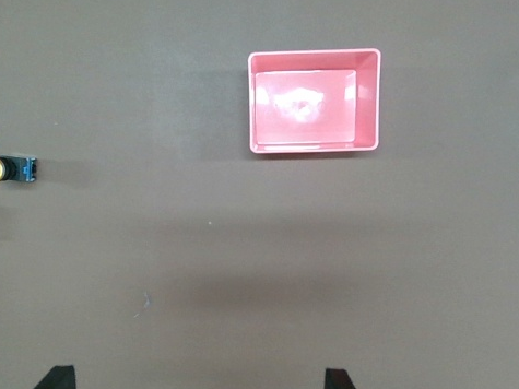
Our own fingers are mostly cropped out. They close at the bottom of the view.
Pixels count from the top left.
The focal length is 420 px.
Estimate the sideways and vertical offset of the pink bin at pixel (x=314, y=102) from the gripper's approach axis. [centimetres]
Right 11.7 centimetres; up 17.1 centimetres.
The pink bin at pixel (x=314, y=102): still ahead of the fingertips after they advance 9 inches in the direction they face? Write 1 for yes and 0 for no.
1
